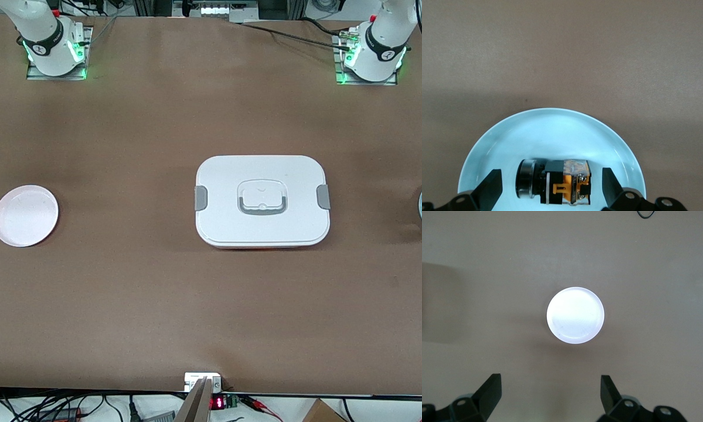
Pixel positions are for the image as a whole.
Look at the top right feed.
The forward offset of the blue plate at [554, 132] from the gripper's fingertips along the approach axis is 0.7 inches.
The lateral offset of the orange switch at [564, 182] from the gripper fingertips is 0.4 inches to the right.
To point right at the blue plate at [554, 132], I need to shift 0.0 inches to the right and 1.4 inches up.
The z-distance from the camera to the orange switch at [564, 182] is 5.9 inches.
